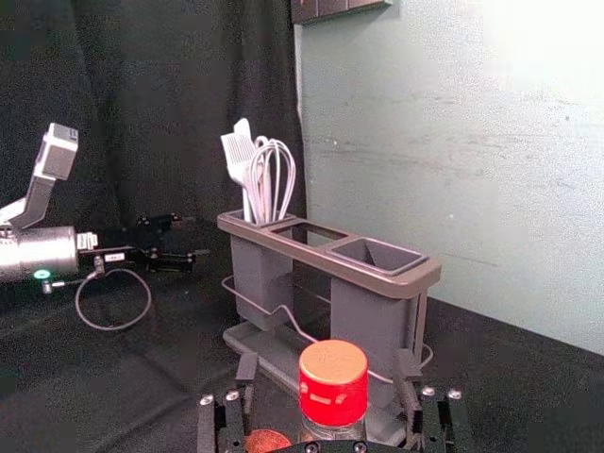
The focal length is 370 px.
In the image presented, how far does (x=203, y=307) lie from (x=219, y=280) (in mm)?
82

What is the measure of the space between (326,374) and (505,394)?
314 mm

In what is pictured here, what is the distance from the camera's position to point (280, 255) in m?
0.385

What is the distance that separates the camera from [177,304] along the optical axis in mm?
533

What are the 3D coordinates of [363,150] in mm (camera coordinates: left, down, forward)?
(-153, -188, 910)

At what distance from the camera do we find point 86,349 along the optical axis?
0.442 meters

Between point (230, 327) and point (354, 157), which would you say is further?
point (354, 157)

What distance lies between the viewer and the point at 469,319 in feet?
1.611

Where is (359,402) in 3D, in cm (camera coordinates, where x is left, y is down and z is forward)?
(-2.3, 6.9, 14.6)

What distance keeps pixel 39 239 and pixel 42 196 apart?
62mm

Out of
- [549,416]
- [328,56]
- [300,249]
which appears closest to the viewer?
[300,249]

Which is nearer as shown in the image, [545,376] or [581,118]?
[545,376]

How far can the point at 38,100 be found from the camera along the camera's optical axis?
27.69 inches

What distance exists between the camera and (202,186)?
959 mm

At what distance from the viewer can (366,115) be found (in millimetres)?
881

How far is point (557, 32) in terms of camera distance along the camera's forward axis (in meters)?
0.603

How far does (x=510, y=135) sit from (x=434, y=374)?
1.646 feet

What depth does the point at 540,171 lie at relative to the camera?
0.668 metres

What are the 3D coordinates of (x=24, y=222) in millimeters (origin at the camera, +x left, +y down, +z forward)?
(292, -6, 388)

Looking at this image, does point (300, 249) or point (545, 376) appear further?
point (545, 376)

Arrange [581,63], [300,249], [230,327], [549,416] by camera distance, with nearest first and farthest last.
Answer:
[300,249] < [549,416] < [230,327] < [581,63]

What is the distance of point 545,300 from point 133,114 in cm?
93.9

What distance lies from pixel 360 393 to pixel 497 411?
0.922 feet
